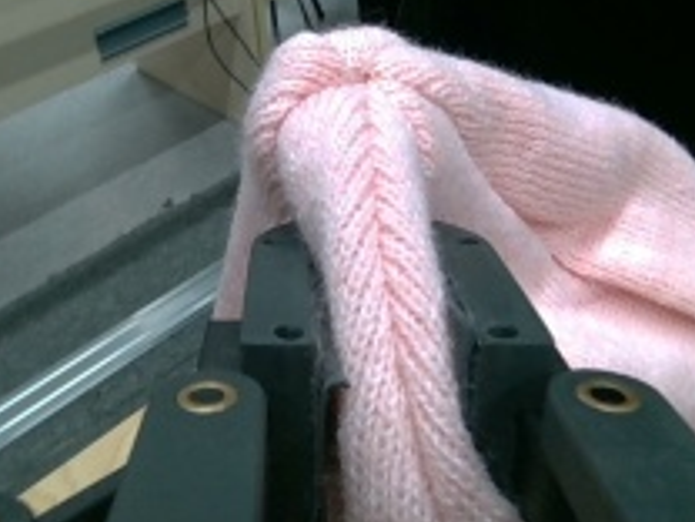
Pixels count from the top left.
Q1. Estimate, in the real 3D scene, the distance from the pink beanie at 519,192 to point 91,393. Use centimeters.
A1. 118.4

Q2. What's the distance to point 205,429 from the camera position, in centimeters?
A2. 6.6

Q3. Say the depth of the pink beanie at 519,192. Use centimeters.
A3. 14.0

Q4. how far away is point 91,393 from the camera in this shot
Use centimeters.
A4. 120.2

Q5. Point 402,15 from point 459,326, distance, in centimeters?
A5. 144.7

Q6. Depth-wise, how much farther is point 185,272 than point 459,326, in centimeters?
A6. 132.2

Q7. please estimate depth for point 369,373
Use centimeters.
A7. 8.1

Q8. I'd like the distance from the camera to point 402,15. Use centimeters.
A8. 144.1

